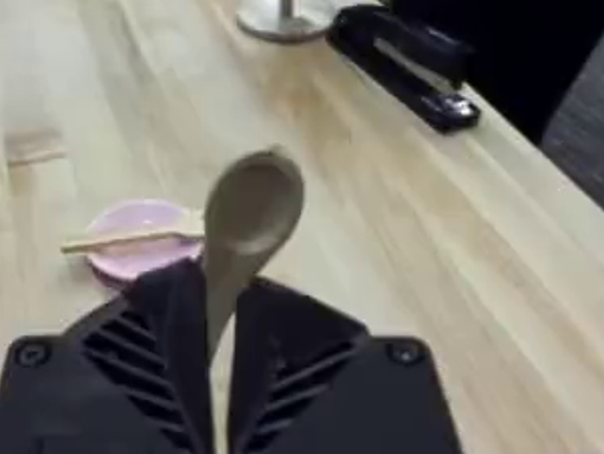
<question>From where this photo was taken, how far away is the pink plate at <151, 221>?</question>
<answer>about 50cm</answer>
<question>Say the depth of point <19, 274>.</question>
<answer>about 45cm</answer>
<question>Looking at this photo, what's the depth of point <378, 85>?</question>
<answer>about 67cm</answer>
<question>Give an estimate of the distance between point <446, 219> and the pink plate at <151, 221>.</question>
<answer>about 21cm</answer>
